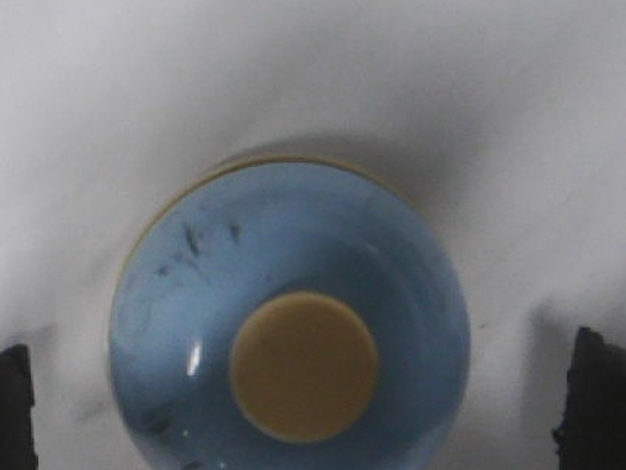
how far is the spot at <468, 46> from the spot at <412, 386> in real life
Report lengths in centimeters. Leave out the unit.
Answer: 7
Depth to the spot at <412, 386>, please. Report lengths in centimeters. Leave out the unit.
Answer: 10
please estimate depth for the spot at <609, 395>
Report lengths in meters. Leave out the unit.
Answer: 0.09
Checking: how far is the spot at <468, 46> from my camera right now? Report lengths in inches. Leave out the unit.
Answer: 5
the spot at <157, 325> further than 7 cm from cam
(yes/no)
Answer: yes
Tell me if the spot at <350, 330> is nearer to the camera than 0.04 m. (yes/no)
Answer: no
